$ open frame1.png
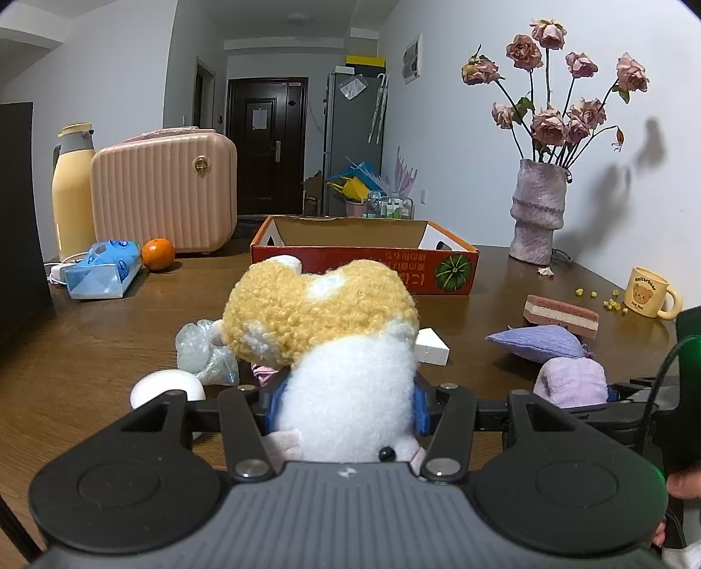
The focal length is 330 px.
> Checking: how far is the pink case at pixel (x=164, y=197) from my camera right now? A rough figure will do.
Approx. 0.53 m
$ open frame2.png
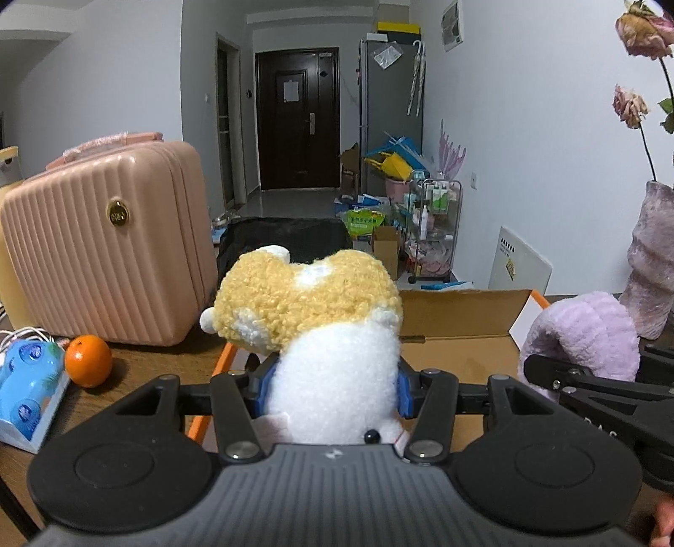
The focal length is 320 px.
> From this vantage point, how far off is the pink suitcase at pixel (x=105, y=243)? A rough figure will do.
Approx. 0.26 m
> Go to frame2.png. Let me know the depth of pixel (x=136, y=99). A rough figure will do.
Approx. 1.91 m
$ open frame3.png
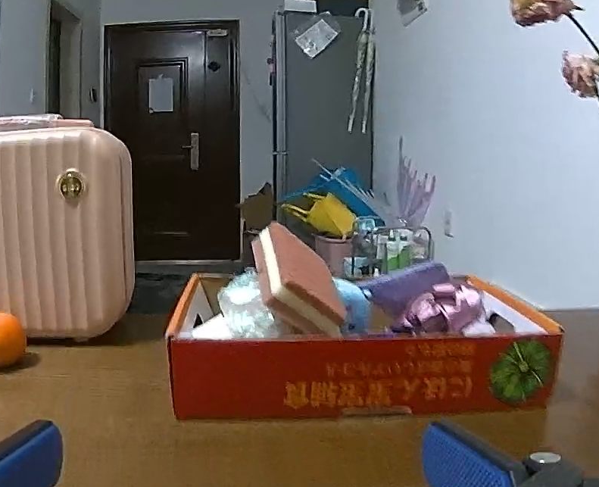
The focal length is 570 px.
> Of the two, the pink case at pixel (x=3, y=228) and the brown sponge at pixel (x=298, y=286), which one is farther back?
The pink case
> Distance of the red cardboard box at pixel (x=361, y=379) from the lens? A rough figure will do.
Approx. 0.43 m
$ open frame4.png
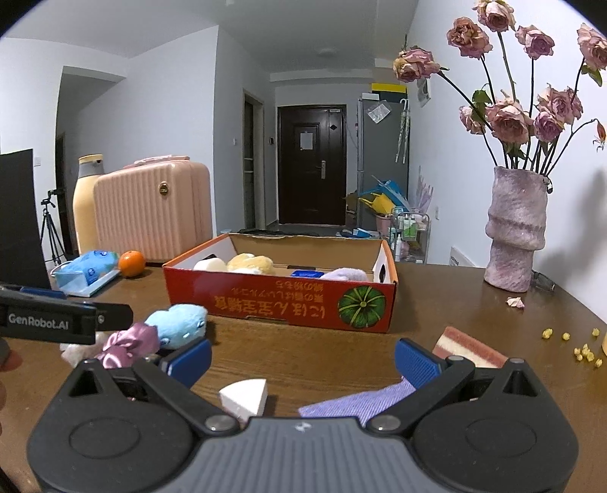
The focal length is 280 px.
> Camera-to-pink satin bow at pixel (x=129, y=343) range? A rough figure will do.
Approx. 0.24 m
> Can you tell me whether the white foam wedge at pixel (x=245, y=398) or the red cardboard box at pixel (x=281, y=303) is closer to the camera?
The white foam wedge
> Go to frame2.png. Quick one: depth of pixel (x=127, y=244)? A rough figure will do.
Approx. 0.26 m
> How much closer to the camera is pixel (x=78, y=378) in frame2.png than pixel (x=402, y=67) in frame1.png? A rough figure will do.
1.97 m
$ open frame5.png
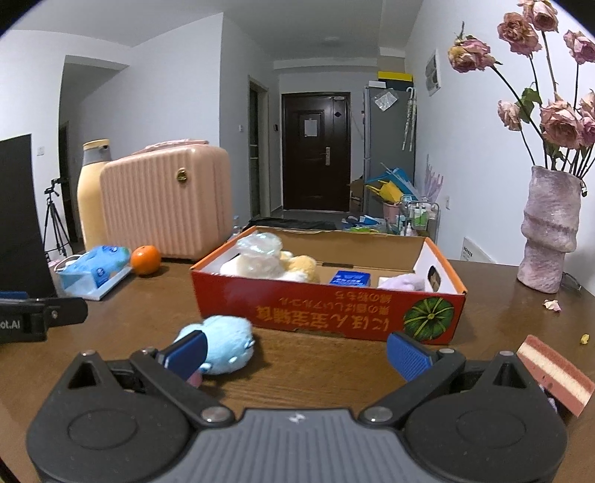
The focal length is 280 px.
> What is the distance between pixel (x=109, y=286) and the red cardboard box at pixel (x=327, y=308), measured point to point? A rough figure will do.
Approx. 0.39 m
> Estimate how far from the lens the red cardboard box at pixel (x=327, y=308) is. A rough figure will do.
Approx. 0.30 m
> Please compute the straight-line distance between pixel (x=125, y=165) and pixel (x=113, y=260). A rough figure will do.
Approx. 0.21 m
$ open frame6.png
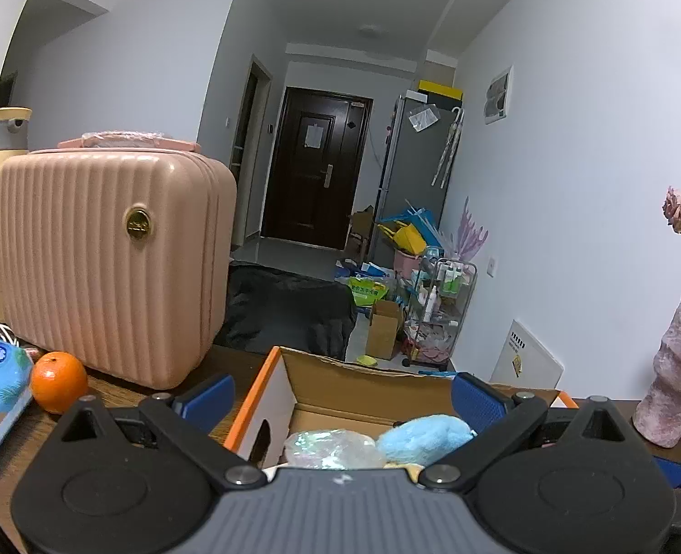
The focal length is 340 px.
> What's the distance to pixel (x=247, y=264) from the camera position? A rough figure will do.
Approx. 1.13 m
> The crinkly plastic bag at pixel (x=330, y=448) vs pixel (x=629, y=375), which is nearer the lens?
The crinkly plastic bag at pixel (x=330, y=448)
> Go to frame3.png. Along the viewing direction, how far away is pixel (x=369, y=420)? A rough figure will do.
Approx. 0.43 m
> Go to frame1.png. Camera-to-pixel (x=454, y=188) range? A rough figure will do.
Approx. 1.56 m
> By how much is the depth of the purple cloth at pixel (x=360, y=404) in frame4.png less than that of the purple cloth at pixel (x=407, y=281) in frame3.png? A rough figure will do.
0.33 m
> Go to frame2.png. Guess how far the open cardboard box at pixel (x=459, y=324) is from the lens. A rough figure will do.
Approx. 0.35 m
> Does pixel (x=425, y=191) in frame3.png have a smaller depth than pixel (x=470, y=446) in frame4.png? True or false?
False
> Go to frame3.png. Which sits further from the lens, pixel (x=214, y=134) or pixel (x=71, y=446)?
Pixel (x=214, y=134)
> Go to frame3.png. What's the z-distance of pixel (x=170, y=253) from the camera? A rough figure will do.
Approx. 4.95 m
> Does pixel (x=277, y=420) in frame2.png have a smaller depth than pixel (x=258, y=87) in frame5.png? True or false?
True
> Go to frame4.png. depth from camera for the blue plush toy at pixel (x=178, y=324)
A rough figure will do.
Approx. 0.30 m
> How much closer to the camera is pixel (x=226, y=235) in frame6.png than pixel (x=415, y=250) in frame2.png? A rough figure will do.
1.61 m
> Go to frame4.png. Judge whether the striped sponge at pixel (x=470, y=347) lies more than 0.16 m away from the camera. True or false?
True
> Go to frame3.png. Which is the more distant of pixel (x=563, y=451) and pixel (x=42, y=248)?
Pixel (x=42, y=248)
